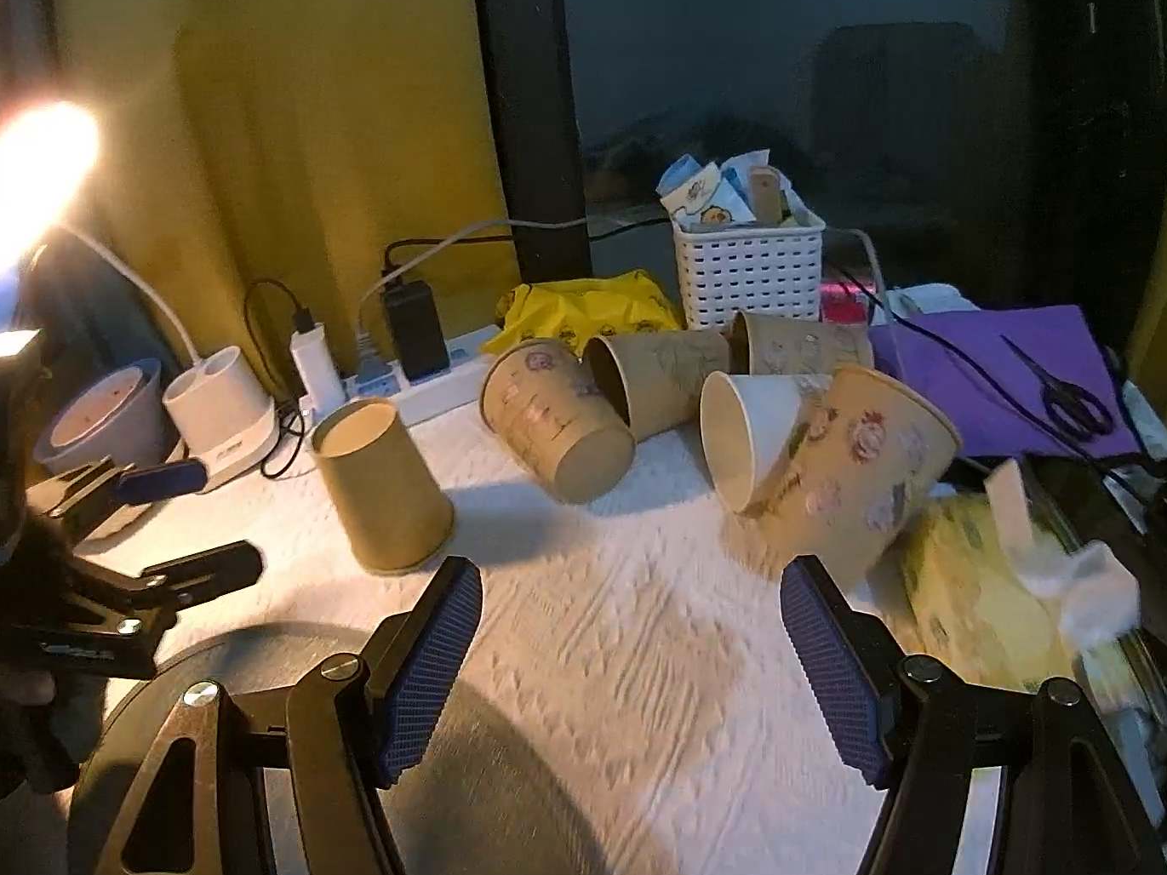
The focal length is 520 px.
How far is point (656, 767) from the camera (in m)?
0.17
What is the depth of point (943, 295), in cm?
46.4
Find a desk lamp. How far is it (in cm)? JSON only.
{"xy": [219, 398], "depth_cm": 34.5}
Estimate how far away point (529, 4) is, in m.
0.32
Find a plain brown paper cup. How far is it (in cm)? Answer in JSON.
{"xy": [654, 375], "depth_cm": 30.2}
